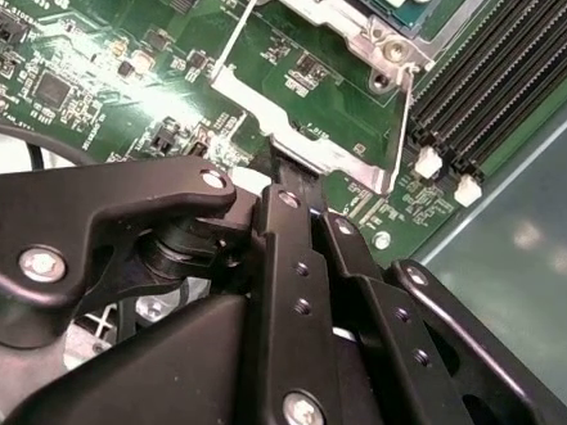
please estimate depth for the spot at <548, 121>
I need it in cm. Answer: 20.2cm.
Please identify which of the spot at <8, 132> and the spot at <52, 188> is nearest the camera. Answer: The spot at <52, 188>.
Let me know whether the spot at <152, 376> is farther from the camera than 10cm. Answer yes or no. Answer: No.
